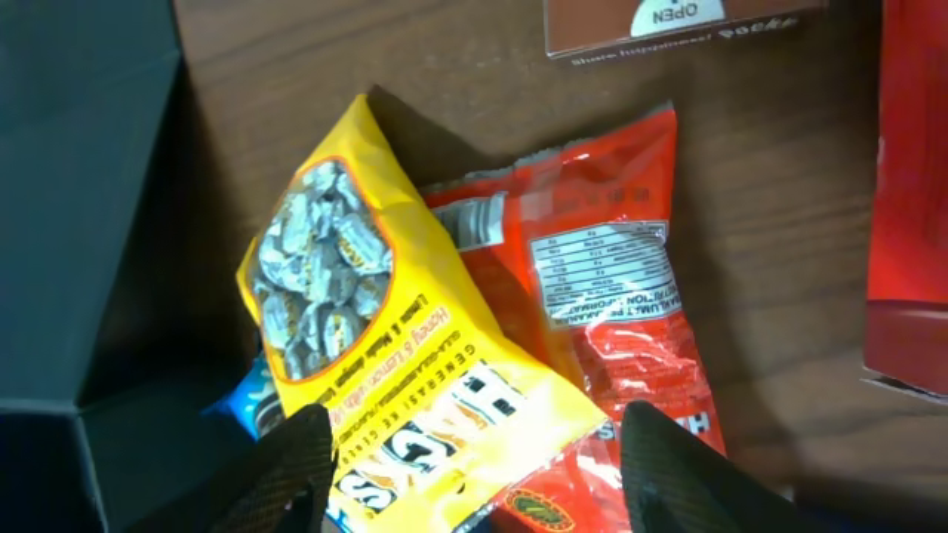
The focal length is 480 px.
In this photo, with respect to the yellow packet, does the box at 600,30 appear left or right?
right
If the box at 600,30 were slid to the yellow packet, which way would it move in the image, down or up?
down
